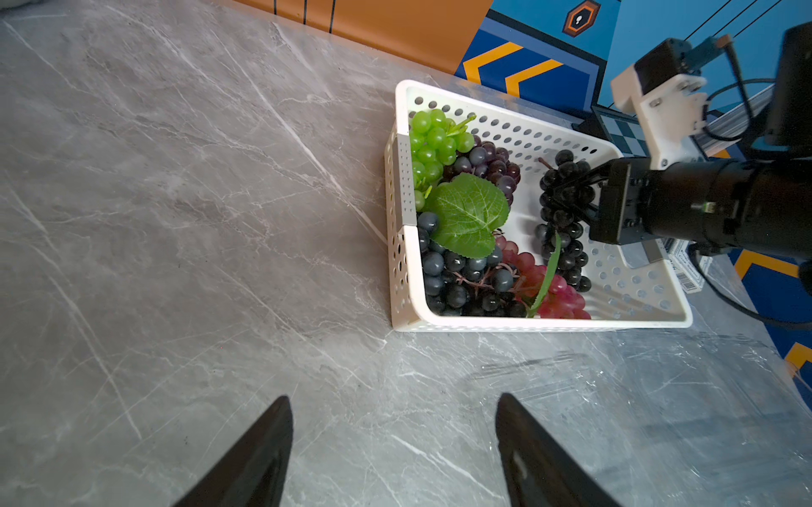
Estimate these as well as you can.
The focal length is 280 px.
the white basket at pixel [527, 323] left-right offset: right 93 millimeters
